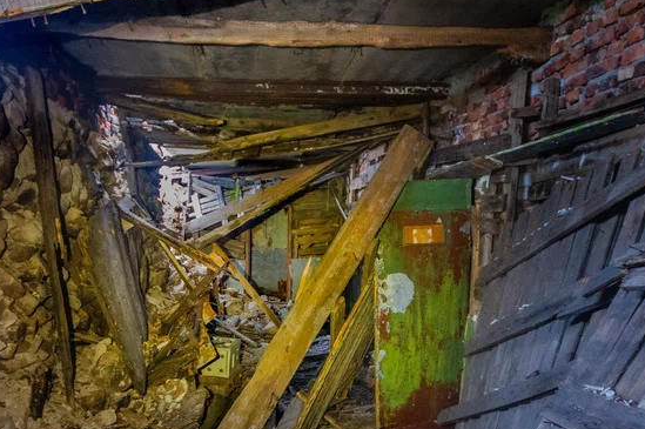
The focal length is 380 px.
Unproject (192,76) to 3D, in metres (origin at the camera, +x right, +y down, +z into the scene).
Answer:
(-1.14, -1.17, 3.20)

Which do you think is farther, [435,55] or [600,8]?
[435,55]

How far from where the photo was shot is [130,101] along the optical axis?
3730mm

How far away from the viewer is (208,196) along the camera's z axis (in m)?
8.24

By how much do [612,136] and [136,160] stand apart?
460cm

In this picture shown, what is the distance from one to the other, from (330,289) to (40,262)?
223cm

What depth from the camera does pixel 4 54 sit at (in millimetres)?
2381

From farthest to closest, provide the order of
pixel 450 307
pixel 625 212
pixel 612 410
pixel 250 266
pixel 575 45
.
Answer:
pixel 250 266
pixel 450 307
pixel 575 45
pixel 625 212
pixel 612 410

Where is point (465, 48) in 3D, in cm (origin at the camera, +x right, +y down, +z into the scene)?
(97, -115, 294)

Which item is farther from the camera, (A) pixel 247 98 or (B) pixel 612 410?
(A) pixel 247 98

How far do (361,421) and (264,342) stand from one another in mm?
1932

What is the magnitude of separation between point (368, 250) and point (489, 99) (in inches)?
62.7

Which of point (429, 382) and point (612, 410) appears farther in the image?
point (429, 382)

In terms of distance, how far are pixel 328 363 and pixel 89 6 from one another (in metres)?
3.04

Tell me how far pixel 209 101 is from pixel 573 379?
3.52m

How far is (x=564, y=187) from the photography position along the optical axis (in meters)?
2.61

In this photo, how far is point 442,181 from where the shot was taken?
126 inches

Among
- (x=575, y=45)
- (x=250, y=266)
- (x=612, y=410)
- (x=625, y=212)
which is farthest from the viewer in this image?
(x=250, y=266)

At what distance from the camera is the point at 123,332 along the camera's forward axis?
2.93m

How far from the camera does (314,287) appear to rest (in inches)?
123

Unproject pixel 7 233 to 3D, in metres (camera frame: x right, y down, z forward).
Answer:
(-2.16, 0.12, 2.28)

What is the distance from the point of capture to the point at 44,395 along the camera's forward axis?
2.33 meters

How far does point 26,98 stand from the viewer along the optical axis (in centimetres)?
255
